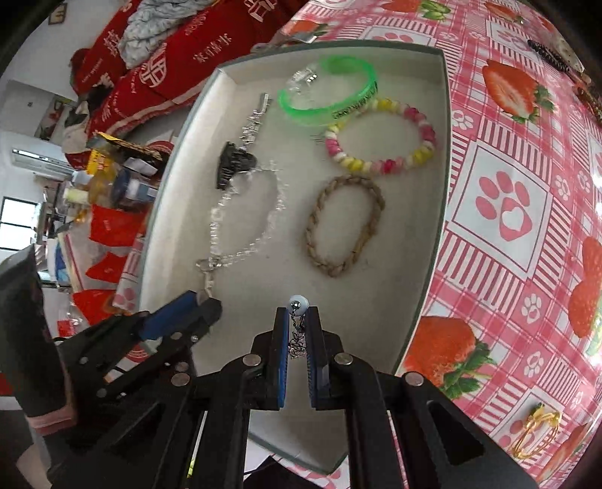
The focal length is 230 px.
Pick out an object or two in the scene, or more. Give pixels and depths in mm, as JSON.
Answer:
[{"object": "pearl earring", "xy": [298, 304], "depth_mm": 122}]

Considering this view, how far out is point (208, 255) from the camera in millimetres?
181

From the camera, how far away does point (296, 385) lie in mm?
140

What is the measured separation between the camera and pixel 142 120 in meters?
1.121

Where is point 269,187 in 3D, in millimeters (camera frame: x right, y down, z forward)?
(-18, -49, 161)

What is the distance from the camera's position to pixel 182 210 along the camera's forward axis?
0.200 m

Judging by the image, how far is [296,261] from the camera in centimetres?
14.8

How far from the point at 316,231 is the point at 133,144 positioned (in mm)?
619

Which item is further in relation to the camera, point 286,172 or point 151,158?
point 151,158

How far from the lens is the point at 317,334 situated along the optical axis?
0.298ft

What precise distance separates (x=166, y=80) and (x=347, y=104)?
128.0 cm

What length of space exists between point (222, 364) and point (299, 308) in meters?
0.098

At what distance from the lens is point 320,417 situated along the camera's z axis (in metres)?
0.130

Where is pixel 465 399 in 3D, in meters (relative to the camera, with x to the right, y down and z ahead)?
(0.110, 0.092, 0.096)

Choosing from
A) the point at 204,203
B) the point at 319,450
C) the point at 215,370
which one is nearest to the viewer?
the point at 319,450

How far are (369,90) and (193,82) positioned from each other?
121.1 cm

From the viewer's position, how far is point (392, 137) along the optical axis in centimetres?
12.6

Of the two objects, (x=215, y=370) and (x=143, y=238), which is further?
(x=143, y=238)
